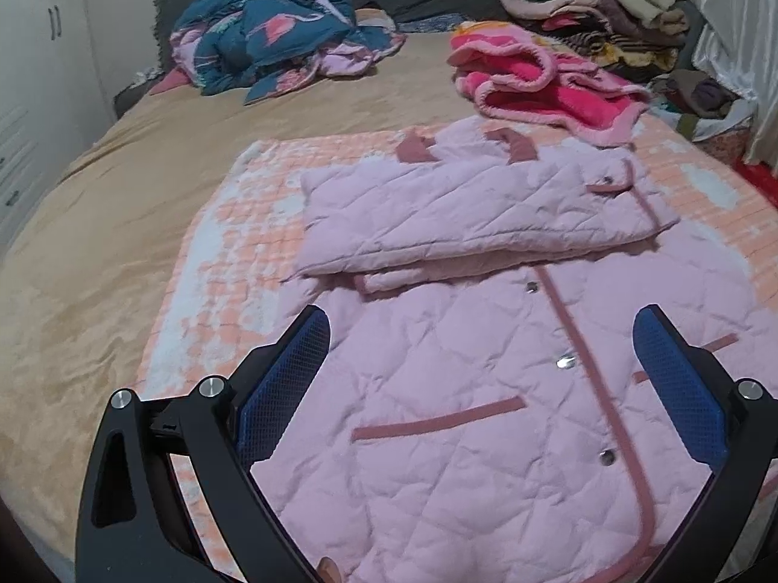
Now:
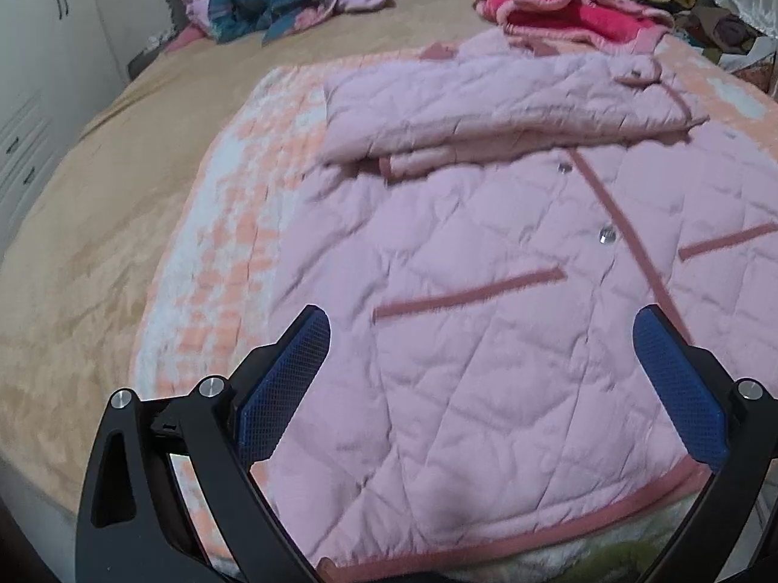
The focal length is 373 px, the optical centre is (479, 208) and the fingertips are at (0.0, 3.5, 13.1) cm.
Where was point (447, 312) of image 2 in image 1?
[418, 438]
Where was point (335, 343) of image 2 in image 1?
[319, 459]
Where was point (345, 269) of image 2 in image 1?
[325, 388]
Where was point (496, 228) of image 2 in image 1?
[464, 355]
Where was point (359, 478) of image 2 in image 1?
[346, 568]
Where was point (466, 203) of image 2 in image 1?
[436, 327]
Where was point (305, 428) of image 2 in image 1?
[296, 528]
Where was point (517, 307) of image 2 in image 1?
[480, 435]
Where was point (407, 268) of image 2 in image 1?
[382, 393]
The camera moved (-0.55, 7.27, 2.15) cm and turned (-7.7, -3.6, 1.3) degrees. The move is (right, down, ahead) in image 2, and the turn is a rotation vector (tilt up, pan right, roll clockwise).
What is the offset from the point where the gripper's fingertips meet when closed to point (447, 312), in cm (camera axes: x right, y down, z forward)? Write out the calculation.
Same point in image 1: (418, 438)
Lens distortion: too large to triangulate
Depth ~ 25.0 cm
Right of the camera ~ -2.2 cm
Down from the camera ~ 7.2 cm
From the fingertips = (right, down, depth) - fingertips = (-2.2, 7.2, 25.0) - (0.0, 3.5, 13.1) = (-2.2, 3.7, 11.9) cm
Between the fingers? no
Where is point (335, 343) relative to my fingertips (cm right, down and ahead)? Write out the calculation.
Same point in image 1: (319, 459)
Lens distortion: too large to triangulate
Depth ~ 23.6 cm
Right of the camera ~ -10.1 cm
Down from the camera ~ 9.5 cm
From the fingertips = (right, down, depth) - fingertips = (-10.1, 9.5, 23.6) - (0.0, 3.5, 13.1) = (-10.1, 6.0, 10.5) cm
Between the fingers? no
